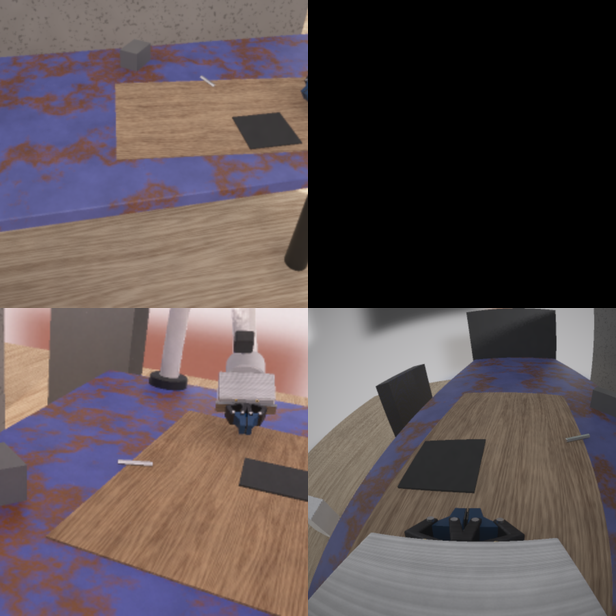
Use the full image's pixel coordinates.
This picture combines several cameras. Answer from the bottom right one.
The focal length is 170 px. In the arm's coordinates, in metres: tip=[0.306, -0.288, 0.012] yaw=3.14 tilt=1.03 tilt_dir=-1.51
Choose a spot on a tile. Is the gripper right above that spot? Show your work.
Tile: at (445, 466)
Where the gripper would land, going straight down: (473, 538)
Error right in the picture ≈ -0.039 m
Error up in the picture ≈ 0.097 m
Picture right, in the arm's axes = (cos(yaw), sin(yaw)) = (cos(3.14), sin(3.14)) = (-1.000, 0.002)
Picture up, in the arm's axes = (-sin(yaw), cos(yaw)) = (-0.002, -1.000)
Move = error right * picture right + error up * picture up = -0.039 * (-1.000, 0.002) + 0.097 * (-0.002, -1.000) = (0.039, -0.097) m
Goal = tip + move = (0.306, -0.288) + (0.039, -0.097) = (0.345, -0.385) m
Length of the move = sqrt(0.039^2 + (-0.097)^2) = 0.105 m
Lined up (within 0.02 m)? 0.105 >= 0.02, so no
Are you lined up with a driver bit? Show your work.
Driver bit: at (577, 438)
Where the gripper would land, going straight down: (473, 538)
Error right in the picture ≈ 0.153 m
Error up in the picture ≈ 0.137 m
Picture right, in the arm's axes = (cos(yaw), sin(yaw)) = (cos(3.14), sin(3.14)) = (-1.000, 0.002)
Picture up, in the arm's axes = (-sin(yaw), cos(yaw)) = (-0.002, -1.000)
Move = error right * picture right + error up * picture up = 0.153 * (-1.000, 0.002) + 0.137 * (-0.002, -1.000) = (-0.153, -0.137) m
Goal = tip + move = (0.306, -0.288) + (-0.153, -0.137) = (0.153, -0.425) m
Length of the move = sqrt((-0.153)^2 + (-0.137)^2) = 0.205 m
Lined up (within 0.02 m)? 0.205 >= 0.02, so no
